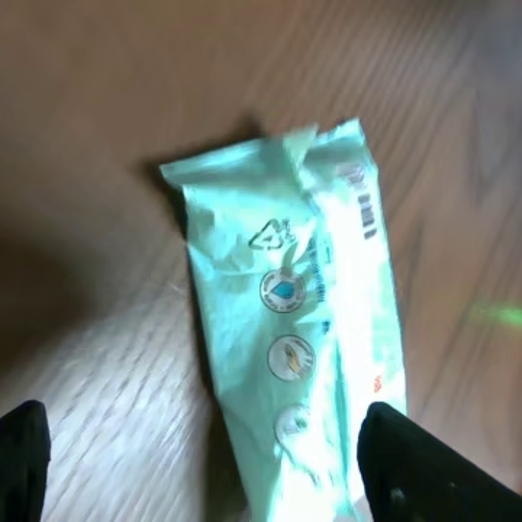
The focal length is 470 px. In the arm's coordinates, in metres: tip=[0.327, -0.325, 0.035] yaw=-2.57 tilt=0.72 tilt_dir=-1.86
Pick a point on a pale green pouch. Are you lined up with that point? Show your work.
Pale green pouch: at (282, 196)
Where the gripper would land if lowered vertically: (110, 380)
Gap right in the image ≈ 0.044 m
Gap up in the image ≈ 0.053 m
Image right, in the arm's axes = (cos(yaw), sin(yaw)) = (cos(-2.57), sin(-2.57)) = (-0.841, -0.541)
Image up, in the arm's axes = (-sin(yaw), cos(yaw)) = (0.541, -0.841)
Move = gap right × image right + gap up × image up = 0.044 × (-0.841, -0.541) + 0.053 × (0.541, -0.841) = (-0.008, -0.068) m
New position = tip + move = (0.327, -0.325) + (-0.008, -0.068) = (0.319, -0.393) m
Length of the move = √((-0.008)² + (-0.068)²) = 0.068 m
Lined up (within 0.02 m)? 0.068 ≥ 0.02, so no
